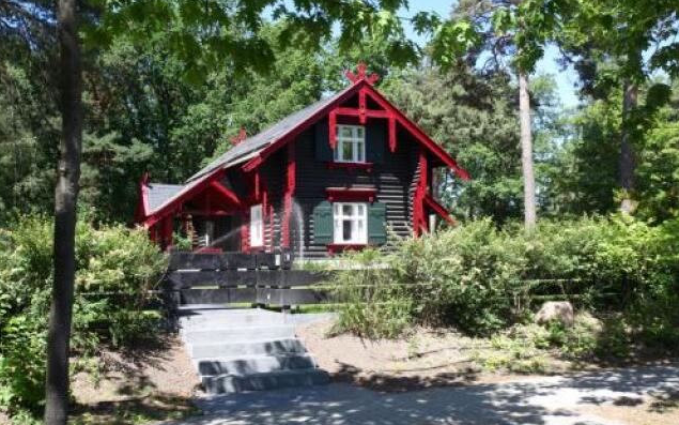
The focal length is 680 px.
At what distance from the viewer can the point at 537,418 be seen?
796 centimetres

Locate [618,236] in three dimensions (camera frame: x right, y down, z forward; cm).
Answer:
(628, 53, 1521)

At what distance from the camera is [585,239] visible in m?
15.1

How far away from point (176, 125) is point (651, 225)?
34555 millimetres

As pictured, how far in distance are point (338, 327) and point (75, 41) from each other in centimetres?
796

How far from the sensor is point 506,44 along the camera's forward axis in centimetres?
2747

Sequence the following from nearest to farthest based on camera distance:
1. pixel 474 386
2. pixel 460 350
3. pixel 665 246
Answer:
1. pixel 474 386
2. pixel 460 350
3. pixel 665 246

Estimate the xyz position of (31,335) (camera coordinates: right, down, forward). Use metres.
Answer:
(-4.26, 1.70, 9.35)

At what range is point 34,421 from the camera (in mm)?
8015

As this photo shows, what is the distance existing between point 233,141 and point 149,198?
263 inches

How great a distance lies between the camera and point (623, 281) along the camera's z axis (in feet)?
50.6

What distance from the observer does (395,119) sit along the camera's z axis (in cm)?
2358

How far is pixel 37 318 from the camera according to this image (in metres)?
9.72

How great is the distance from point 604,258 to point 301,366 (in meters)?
7.79

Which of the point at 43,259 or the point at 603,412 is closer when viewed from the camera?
the point at 603,412

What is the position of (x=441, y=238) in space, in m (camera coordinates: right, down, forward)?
(2.05, 0.52, 13.64)

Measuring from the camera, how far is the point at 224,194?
24.9 meters

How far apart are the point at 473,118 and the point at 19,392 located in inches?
1429

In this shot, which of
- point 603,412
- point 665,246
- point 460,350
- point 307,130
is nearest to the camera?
point 603,412

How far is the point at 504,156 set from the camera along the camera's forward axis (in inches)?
1742

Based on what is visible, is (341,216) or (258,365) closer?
(258,365)

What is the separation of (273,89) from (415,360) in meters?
34.6

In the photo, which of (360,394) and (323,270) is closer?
(360,394)
